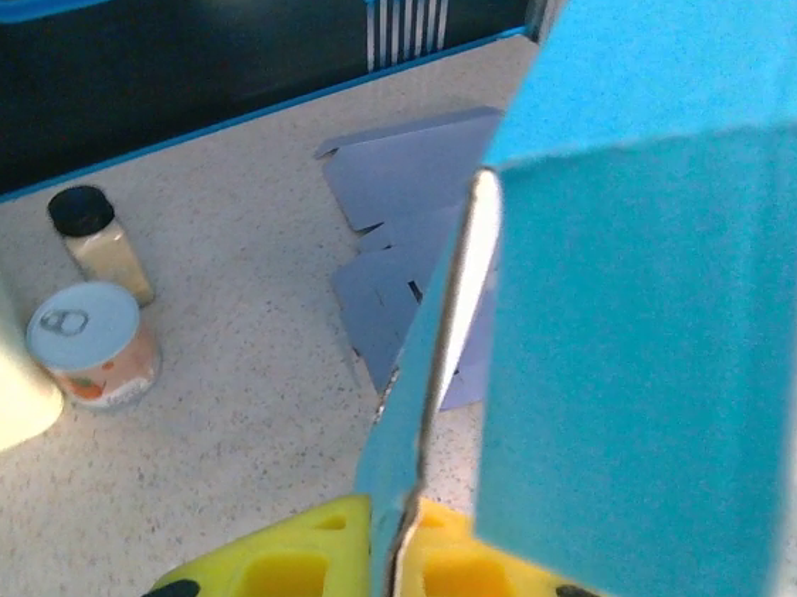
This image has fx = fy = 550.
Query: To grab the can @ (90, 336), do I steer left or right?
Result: I'd say left.
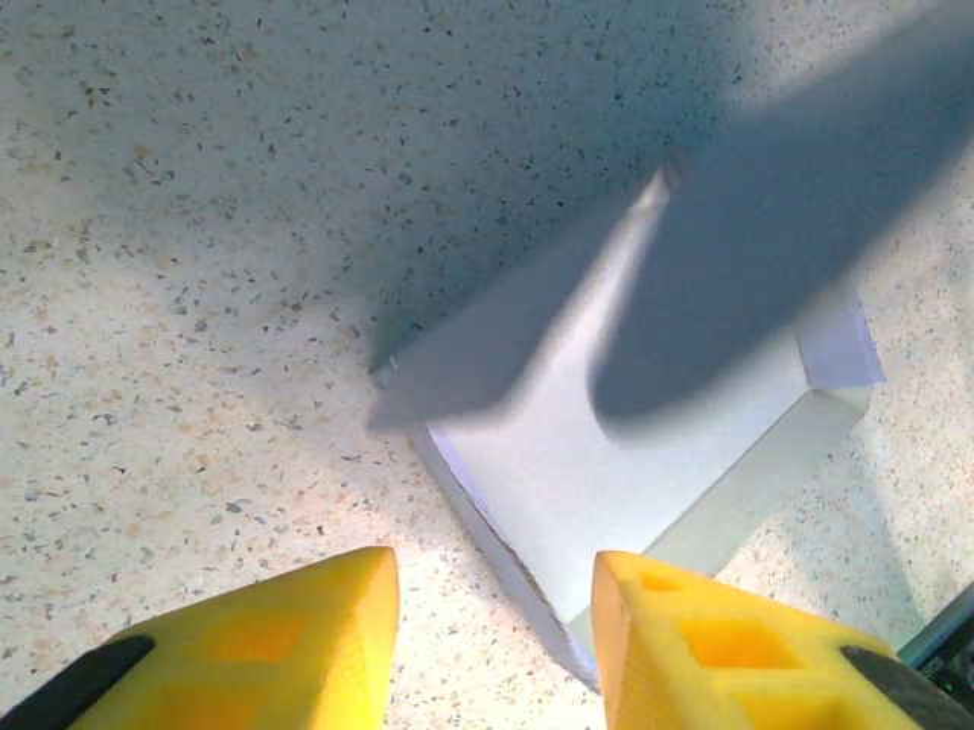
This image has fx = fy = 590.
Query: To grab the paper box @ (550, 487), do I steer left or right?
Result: I'd say right.
